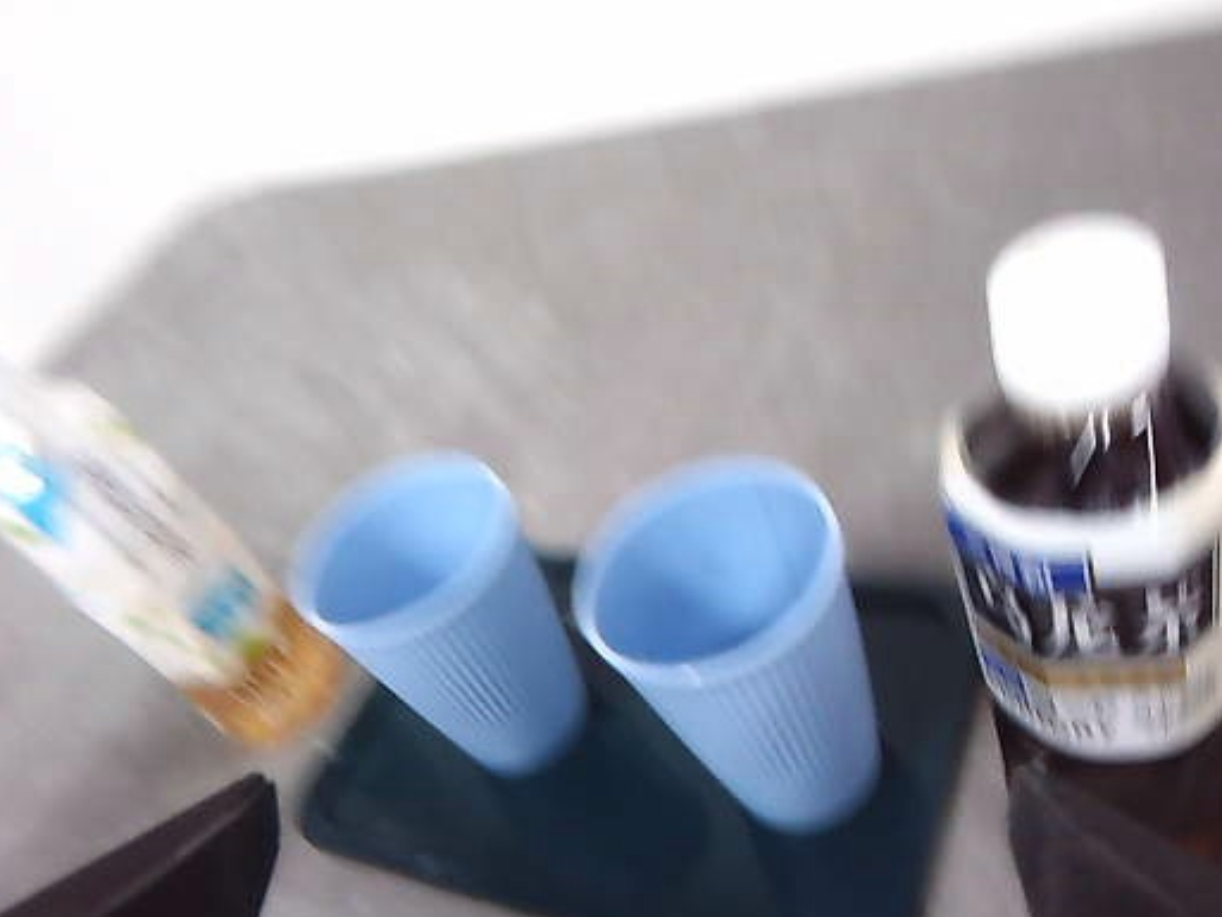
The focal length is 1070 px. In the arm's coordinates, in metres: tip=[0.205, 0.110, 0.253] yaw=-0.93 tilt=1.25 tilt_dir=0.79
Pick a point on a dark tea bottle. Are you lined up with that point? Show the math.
Dark tea bottle: pixel (1099, 575)
Spot straight below the gripper: below the picture
Gap right in the picture ~ 0.064 m
Gap up in the picture ~ 0.079 m
Picture right, in the arm's axes = (cos(yaw), sin(yaw)) = (cos(-0.93), sin(-0.93)) = (0.598, -0.802)
Picture up, in the arm's axes = (-sin(yaw), cos(yaw)) = (0.802, 0.598)
Move = gap right * picture right + gap up * picture up = 0.064 * (0.598, -0.802) + 0.079 * (0.802, 0.598) = (0.102, -0.004) m
New position = tip + move = (0.205, 0.110) + (0.102, -0.004) = (0.307, 0.106) m
Distance to move = sqrt(0.102**2 + (-0.004)**2) = 0.102 m
Lined up (within 0.02 m)? 0.102 >= 0.02, so no
